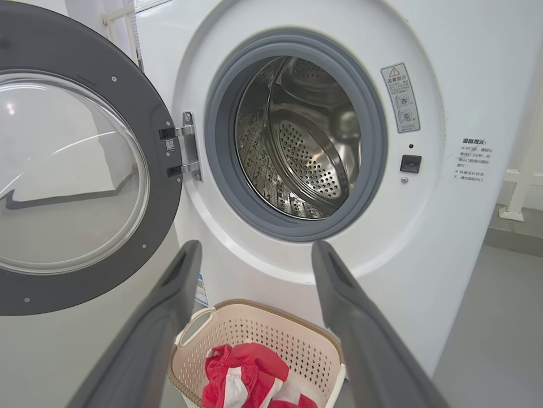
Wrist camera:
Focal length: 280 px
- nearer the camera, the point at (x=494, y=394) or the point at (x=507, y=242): point at (x=494, y=394)
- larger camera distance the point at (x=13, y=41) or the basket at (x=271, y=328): basket at (x=271, y=328)
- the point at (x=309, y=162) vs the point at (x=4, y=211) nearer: point at (x=4, y=211)
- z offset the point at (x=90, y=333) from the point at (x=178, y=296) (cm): 63
